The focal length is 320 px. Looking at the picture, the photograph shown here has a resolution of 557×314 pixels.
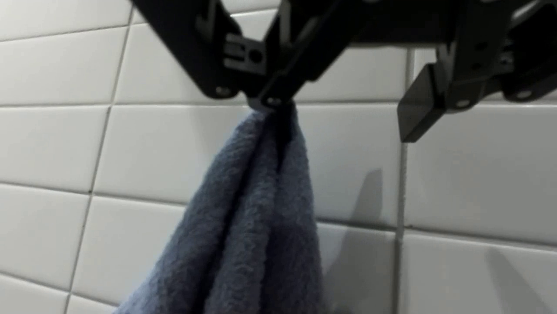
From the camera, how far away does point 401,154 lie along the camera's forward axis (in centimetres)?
18.8

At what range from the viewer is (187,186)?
0.761 ft

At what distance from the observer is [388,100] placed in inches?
7.63

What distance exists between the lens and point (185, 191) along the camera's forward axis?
232 millimetres

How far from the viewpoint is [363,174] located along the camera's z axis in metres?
0.194

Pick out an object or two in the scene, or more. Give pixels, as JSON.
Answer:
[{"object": "blue-grey towel", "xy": [257, 214]}, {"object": "white-tiled wall", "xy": [52, 146]}]

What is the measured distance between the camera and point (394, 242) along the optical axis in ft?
0.604

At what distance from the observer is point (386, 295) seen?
0.601ft

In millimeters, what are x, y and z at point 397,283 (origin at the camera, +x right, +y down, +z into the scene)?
(67, 71, 182)

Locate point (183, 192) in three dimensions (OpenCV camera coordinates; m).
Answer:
(-0.070, 0.025, 0.232)

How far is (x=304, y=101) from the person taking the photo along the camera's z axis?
212mm
